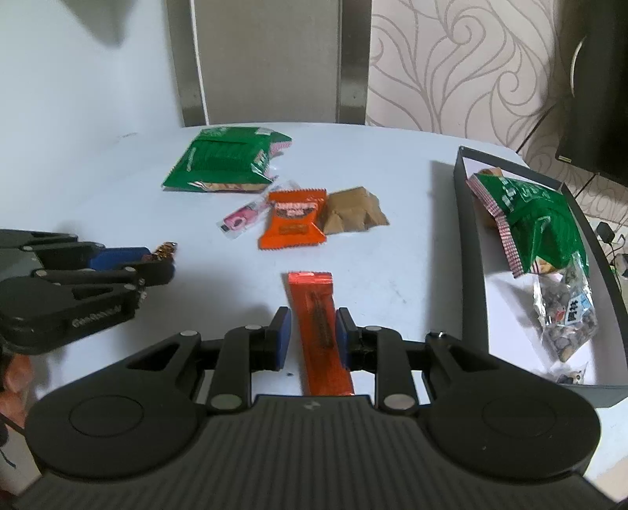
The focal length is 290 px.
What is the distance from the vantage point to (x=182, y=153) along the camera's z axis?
0.41m

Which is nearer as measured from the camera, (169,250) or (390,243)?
(169,250)

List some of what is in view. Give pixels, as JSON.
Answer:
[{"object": "long orange foil snack bar", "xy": [320, 326]}]

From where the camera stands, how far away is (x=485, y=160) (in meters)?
0.32

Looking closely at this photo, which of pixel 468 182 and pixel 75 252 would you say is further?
pixel 468 182

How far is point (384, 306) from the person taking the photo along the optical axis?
0.696 feet

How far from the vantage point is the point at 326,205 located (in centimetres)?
26.4

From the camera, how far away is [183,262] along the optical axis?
0.24 meters

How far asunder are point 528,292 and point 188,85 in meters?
0.66

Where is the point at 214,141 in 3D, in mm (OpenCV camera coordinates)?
(-110, -117, 300)

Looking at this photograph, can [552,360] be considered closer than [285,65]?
Yes

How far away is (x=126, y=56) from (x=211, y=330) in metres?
0.71

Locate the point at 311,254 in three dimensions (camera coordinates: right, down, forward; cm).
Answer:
(-0.2, 0.7, 25.1)

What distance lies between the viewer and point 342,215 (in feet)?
0.82

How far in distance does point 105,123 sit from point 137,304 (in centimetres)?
63.3

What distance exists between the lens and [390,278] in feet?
0.76

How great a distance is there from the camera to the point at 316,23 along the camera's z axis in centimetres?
40.9

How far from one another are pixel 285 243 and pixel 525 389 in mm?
213
